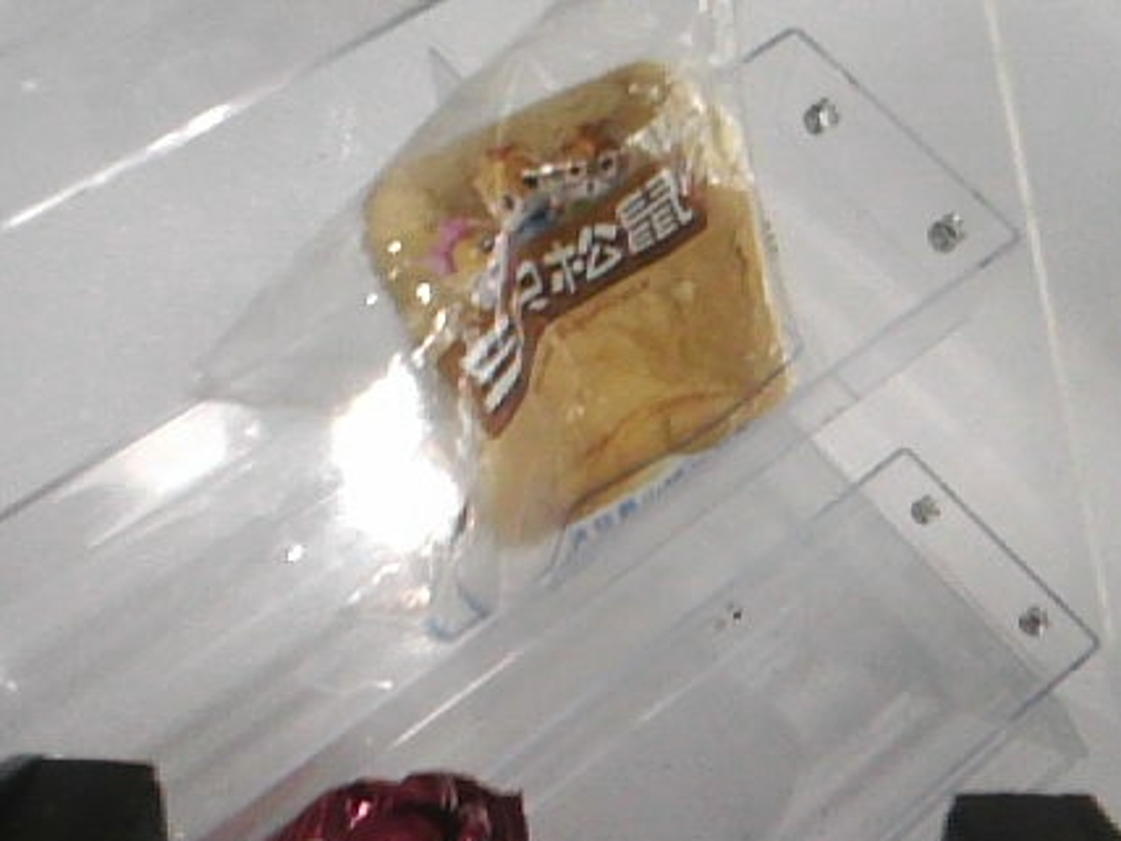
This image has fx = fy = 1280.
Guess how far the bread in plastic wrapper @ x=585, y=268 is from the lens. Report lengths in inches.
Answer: 9.0
